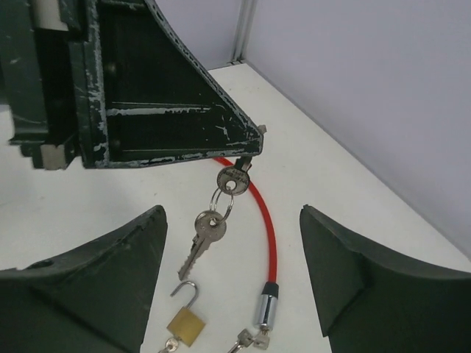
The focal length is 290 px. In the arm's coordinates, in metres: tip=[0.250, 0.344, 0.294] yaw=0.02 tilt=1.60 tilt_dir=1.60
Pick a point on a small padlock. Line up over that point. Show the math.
Small padlock: pixel (185, 326)
Spot straight below the gripper: (188, 334)
Error right in the image ≈ -0.005 m
Error up in the image ≈ 0.008 m
Image right, in the arm's axes = (cos(yaw), sin(yaw)) = (cos(0.02), sin(0.02)) = (1.000, 0.020)
Image up, in the arm's axes = (-sin(yaw), cos(yaw)) = (-0.020, 1.000)
Move = error right × image right + error up × image up = -0.005 × (1.000, 0.020) + 0.008 × (-0.020, 1.000) = (-0.005, 0.008) m
New position = tip + move = (0.250, 0.344) + (-0.005, 0.008) = (0.245, 0.352) m
Distance to move = √((-0.005)² + 0.008²) = 0.009 m
Lined up already (within 0.02 m)? 0.009 < 0.02, so yes
